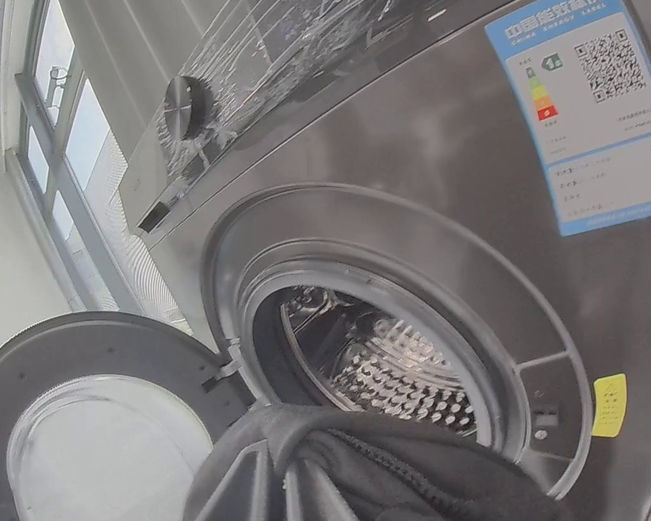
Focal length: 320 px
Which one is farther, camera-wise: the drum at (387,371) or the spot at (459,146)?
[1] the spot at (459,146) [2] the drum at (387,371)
2
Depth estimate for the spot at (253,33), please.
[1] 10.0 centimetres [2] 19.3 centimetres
2
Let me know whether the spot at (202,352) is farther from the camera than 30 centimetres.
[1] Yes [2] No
1
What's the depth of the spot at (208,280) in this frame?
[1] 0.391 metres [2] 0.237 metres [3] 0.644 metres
1
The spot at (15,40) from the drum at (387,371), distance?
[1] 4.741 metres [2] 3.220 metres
2
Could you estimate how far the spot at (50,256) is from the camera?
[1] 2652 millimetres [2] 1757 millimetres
1
